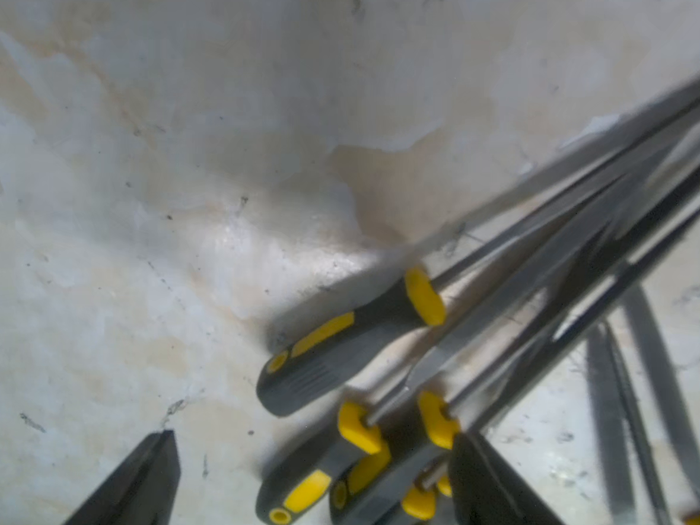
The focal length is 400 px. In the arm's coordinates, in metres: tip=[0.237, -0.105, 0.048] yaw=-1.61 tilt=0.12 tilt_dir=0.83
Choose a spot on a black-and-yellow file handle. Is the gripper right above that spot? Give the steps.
Black-and-yellow file handle: at (304, 371)
Spot straight below the gripper: (330, 377)
Gap right in the picture ≈ -0.007 m
Gap up in the picture ≈ 0.002 m
Picture right, in the arm's axes = (cos(yaw), sin(yaw)) = (cos(-1.61), sin(-1.61)) = (-0.039, -0.999)
Picture up, in the arm's axes = (-sin(yaw), cos(yaw)) = (0.999, -0.039)
Move = gap right · picture right + gap up · picture up = -0.007 · (-0.039, -0.999) + 0.002 · (0.999, -0.039) = (0.002, 0.007) m
New position = tip + move = (0.237, -0.105) + (0.002, 0.007) = (0.239, -0.098) m
Length of the move = √(0.002² + 0.007²) = 0.007 m
Lined up (within 0.02 m)? 0.007 < 0.02, so yes
